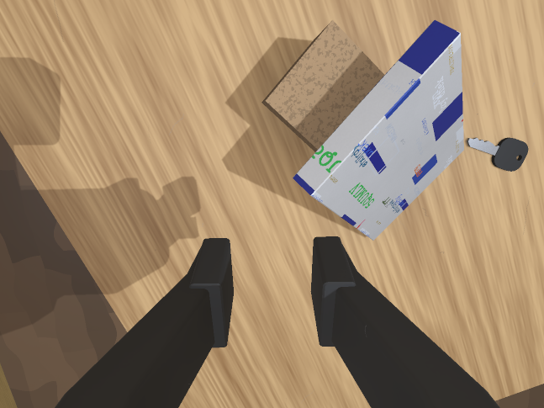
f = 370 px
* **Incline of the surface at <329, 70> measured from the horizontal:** 0 deg
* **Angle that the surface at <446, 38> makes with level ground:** 42 deg
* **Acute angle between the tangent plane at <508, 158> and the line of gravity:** 90 deg
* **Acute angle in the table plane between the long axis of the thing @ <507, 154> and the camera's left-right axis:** 18 deg
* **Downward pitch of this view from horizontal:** 75 deg
